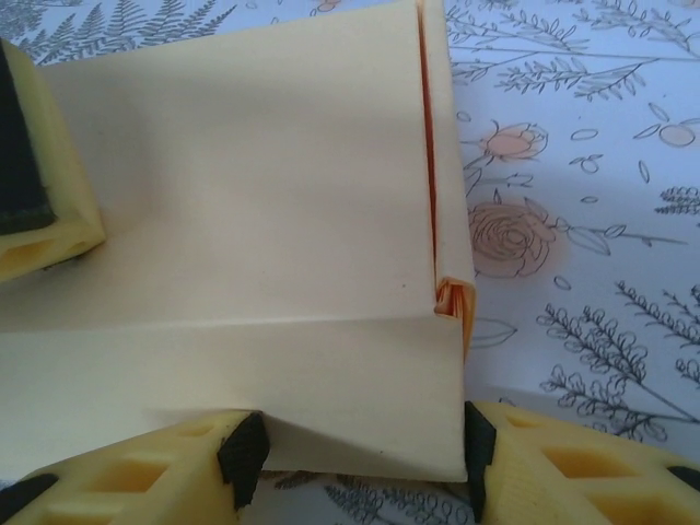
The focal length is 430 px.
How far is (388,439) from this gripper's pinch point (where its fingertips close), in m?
0.01

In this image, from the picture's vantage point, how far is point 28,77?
0.07 m

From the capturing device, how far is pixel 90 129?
0.12 m

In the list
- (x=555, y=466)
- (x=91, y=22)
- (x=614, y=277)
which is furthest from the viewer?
(x=91, y=22)

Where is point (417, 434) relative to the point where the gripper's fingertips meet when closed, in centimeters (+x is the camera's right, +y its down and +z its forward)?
(1.1, -0.2, -1.0)

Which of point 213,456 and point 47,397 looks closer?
point 213,456

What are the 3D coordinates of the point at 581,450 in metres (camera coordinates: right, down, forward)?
(0.038, 0.031, 0.070)

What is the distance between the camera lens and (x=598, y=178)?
12.7 centimetres

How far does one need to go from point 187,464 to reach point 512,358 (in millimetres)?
75

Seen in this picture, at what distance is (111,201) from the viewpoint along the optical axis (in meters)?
0.10

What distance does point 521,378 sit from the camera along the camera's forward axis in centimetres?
10.0

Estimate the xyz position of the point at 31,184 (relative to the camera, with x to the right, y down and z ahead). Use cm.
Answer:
(-4.8, -1.1, 6.2)

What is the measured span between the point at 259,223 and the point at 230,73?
0.05 meters

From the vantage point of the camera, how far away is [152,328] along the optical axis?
81 millimetres

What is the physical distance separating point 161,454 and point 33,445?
58 mm

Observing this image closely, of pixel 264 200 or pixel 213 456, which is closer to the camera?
pixel 213 456

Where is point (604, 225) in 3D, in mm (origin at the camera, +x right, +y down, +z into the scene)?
(70, -10, 118)

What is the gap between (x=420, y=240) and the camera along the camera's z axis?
0.263ft

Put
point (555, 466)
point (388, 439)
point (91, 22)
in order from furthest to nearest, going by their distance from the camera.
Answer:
point (91, 22) > point (388, 439) > point (555, 466)

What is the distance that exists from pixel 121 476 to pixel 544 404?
86 millimetres

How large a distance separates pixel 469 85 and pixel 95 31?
9.14 inches

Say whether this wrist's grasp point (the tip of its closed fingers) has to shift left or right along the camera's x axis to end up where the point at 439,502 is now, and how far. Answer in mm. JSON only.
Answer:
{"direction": "right", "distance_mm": 17}

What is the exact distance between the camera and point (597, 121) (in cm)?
13.9

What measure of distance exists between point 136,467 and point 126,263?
4.2 centimetres

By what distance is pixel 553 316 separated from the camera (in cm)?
10.7

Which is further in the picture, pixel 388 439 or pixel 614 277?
pixel 614 277

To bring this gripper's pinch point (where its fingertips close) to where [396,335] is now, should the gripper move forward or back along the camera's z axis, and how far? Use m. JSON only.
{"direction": "back", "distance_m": 0.018}
